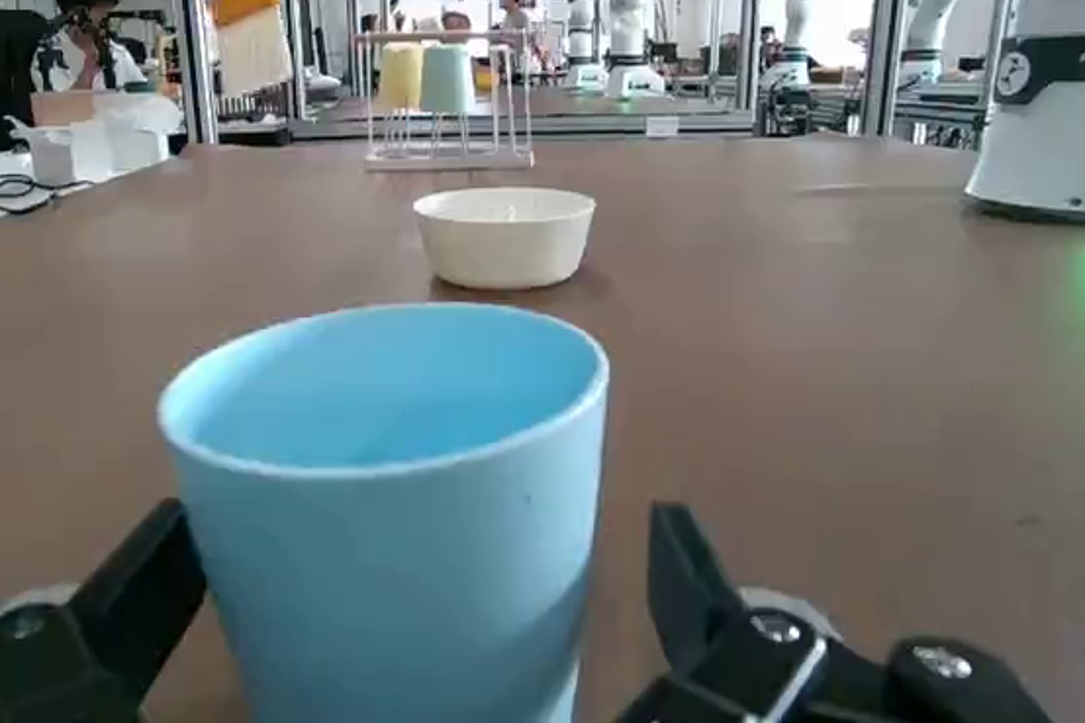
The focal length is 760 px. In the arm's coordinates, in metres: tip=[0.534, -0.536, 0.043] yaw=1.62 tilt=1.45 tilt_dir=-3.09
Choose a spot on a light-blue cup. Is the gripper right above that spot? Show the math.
Light-blue cup: pixel (375, 557)
Spot straight below the gripper: (441, 703)
Offset right in the picture ≈ -0.002 m
Offset up in the picture ≈ -0.050 m, ignoring height (the point only appears above the landing spot because of the viewpoint)
Picture right, in the arm's axes = (cos(yaw), sin(yaw)) = (cos(1.62), sin(1.62)) = (-0.049, 0.999)
Picture up, in the arm's axes = (-sin(yaw), cos(yaw)) = (-0.999, -0.049)
Move = offset right × picture right + offset up × picture up = -0.002 × (-0.049, 0.999) + (-0.050) × (-0.999, -0.049) = (0.050, 0.000) m
New position = tip + move = (0.534, -0.536) + (0.050, 0.000) = (0.584, -0.536) m
Length of the move = √(0.050² + 0.000²) = 0.050 m
Lined up (within 0.02 m)? 0.050 ≥ 0.02, so no
